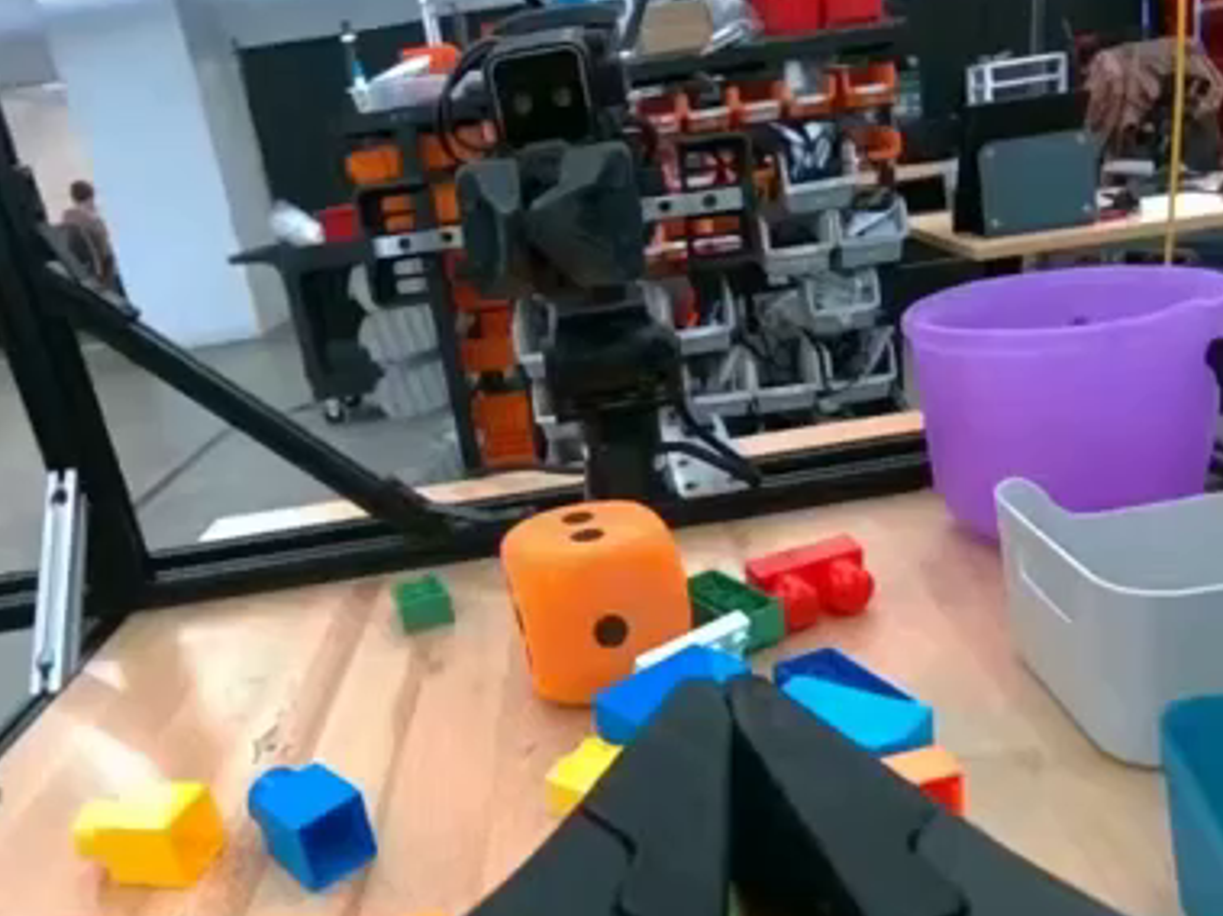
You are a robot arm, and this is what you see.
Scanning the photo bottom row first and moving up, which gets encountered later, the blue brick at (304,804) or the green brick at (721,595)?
The green brick.
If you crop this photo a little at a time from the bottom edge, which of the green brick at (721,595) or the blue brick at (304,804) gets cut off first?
The blue brick.
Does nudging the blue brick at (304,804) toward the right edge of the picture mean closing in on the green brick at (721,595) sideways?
Yes.
